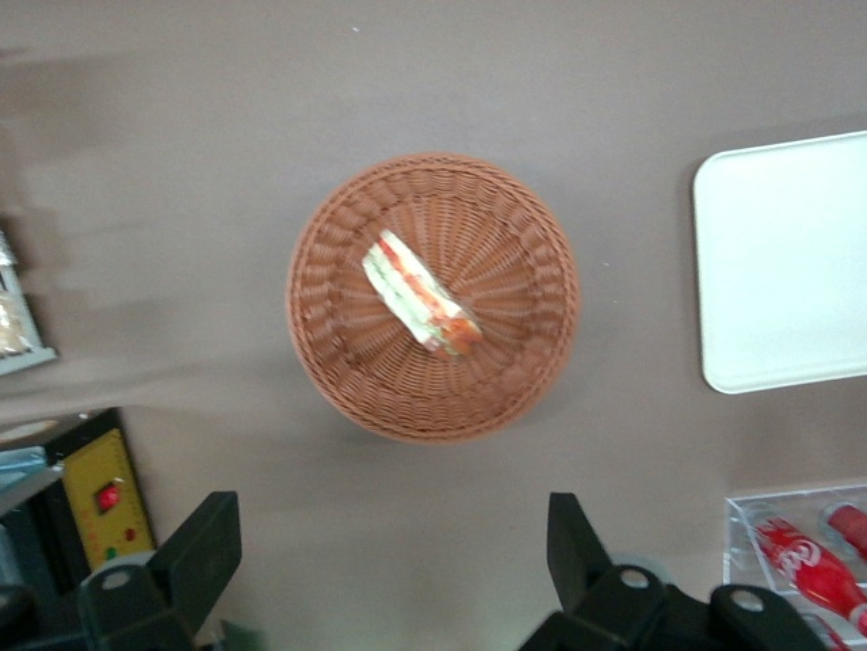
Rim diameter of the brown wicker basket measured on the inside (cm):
27.1
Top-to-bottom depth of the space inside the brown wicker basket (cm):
4.3
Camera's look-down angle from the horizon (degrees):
80
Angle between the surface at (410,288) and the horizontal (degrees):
49
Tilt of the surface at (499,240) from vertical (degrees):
88
